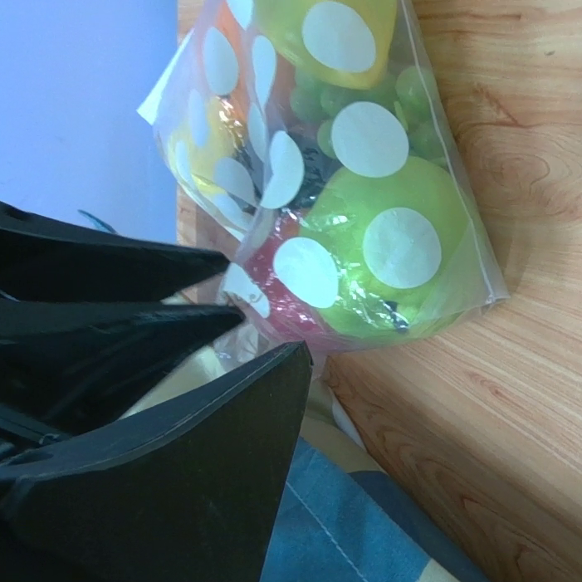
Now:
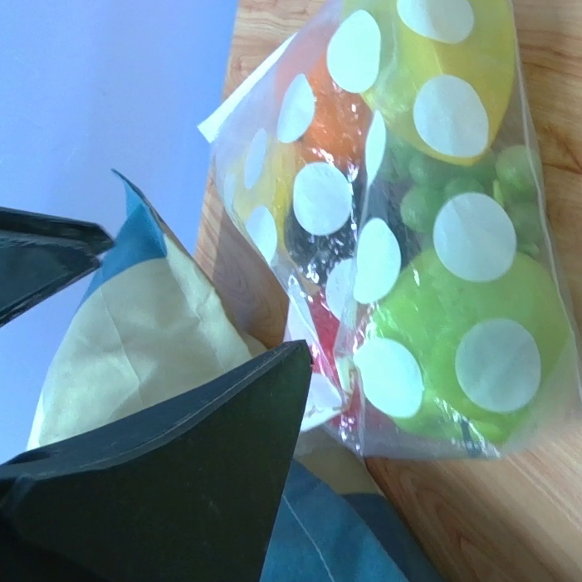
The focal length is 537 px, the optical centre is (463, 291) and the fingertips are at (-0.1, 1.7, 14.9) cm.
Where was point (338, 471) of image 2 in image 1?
[335, 448]
